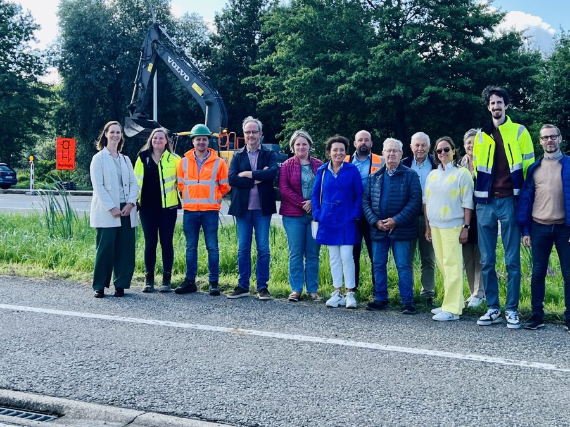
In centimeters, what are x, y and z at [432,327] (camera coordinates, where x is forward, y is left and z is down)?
(592, -137, 105)

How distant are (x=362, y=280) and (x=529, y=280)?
1.89 metres

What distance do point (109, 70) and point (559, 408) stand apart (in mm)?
36388

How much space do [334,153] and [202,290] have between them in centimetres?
228

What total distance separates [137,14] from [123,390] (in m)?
38.3

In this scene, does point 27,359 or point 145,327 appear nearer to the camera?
point 27,359

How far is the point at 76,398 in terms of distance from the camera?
4083mm

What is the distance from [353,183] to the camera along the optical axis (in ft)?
22.8

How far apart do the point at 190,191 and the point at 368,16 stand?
79.5 feet

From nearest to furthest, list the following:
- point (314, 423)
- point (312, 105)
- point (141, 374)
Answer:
point (314, 423) < point (141, 374) < point (312, 105)

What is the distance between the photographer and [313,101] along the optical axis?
30.2 m

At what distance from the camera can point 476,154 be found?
6265 mm

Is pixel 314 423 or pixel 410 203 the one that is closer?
pixel 314 423

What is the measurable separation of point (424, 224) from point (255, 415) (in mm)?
3951

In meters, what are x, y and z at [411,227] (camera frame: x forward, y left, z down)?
(6.68, -1.32, 0.15)

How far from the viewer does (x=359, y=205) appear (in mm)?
6963

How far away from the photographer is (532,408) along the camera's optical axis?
3.94 m

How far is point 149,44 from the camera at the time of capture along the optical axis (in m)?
22.4

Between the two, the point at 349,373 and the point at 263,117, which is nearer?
the point at 349,373

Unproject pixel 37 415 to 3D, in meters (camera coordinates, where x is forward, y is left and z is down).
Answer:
(3.94, 1.54, 1.26)

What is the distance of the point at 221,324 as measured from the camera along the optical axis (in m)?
5.98

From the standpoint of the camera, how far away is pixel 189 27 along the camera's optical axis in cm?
4008

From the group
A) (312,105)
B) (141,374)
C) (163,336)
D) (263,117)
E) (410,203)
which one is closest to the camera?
(141,374)
